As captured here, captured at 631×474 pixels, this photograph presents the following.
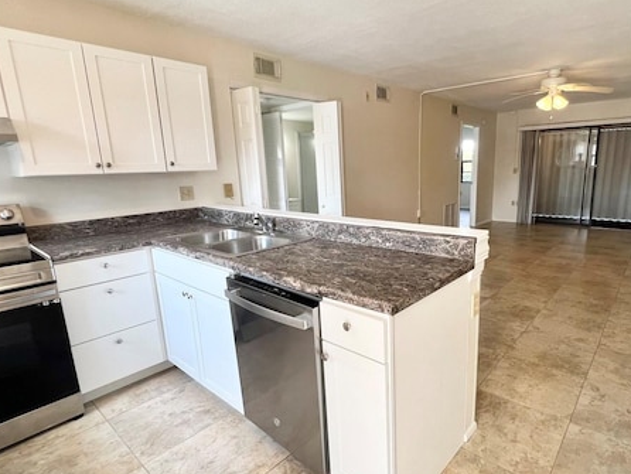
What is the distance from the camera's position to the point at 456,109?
575 centimetres

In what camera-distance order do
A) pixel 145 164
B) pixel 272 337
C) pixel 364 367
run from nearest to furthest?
pixel 364 367, pixel 272 337, pixel 145 164

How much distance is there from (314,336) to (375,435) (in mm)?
412

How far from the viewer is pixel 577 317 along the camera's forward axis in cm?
273

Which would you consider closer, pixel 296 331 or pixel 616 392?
pixel 296 331

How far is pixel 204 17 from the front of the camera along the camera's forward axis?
107 inches

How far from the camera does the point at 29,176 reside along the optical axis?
89.4 inches

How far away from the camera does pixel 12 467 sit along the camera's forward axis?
6.22 ft

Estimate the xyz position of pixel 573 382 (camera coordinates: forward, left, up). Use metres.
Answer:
(1.97, -1.58, -0.89)

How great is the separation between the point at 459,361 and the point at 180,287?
1.58 m

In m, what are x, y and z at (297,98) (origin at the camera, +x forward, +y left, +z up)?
(3.71, 0.14, 1.39)

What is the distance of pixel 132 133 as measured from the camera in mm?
2542

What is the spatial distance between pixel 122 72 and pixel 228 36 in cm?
98

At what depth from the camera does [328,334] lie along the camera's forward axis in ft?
4.37

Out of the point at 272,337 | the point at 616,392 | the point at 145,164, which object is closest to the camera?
the point at 272,337

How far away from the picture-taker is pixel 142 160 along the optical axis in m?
2.60

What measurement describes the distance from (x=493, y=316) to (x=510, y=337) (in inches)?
14.9

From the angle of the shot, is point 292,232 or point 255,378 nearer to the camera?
point 255,378

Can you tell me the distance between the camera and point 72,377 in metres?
2.15

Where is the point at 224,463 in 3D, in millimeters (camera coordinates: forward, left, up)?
(1754, 407, -1065)

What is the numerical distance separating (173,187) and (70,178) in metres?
0.64

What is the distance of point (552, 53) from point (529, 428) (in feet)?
10.9

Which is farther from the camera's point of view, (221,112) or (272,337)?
(221,112)
